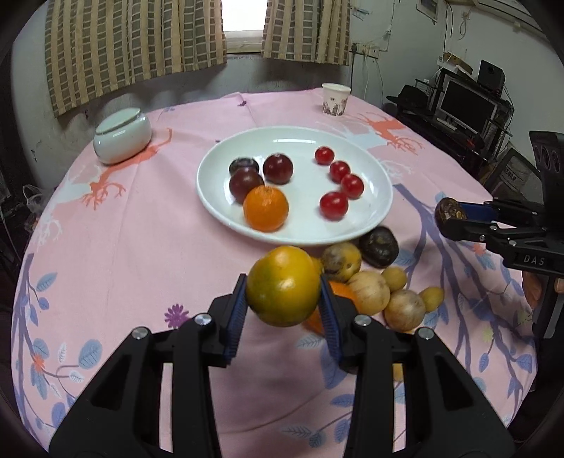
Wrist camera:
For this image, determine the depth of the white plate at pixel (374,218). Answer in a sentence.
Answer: From the lens, the white plate at pixel (374,218) is about 8.8 inches away.
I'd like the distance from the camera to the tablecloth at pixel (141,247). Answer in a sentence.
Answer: The z-distance from the camera to the tablecloth at pixel (141,247) is 8.2 inches.
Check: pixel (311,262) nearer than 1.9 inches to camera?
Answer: no
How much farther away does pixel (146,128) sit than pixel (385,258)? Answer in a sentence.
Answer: Taking pixel (385,258) as the reference, pixel (146,128) is farther away by 5.9 inches.
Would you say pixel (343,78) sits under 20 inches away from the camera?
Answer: no
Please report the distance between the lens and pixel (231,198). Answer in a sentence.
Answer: The scene depth at pixel (231,198) is 10.3 inches.
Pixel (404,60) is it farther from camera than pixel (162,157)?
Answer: yes
